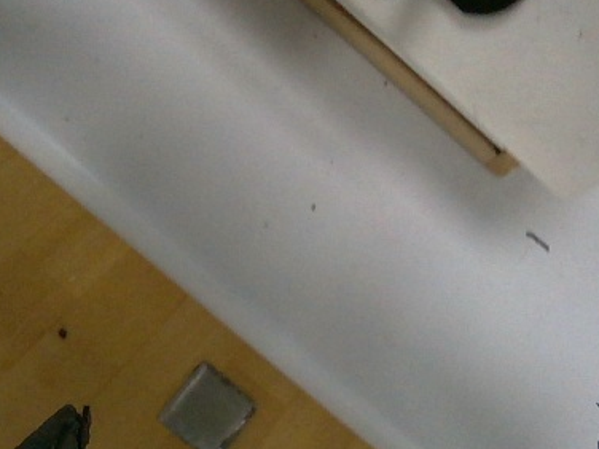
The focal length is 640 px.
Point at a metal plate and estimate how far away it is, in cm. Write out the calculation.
Pixel: (206, 413)
Edges: (184, 442), (232, 382)
Size in the image = √((232 - 184)² + (442 - 382)²) = 77 px
True size ≈ 12.6 cm
Depth = focal length · true size / size in the image = 640 · 12.6 / 77 = 104.7 cm
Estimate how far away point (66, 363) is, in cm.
101.4
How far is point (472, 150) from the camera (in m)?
0.342
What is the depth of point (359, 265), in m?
0.302
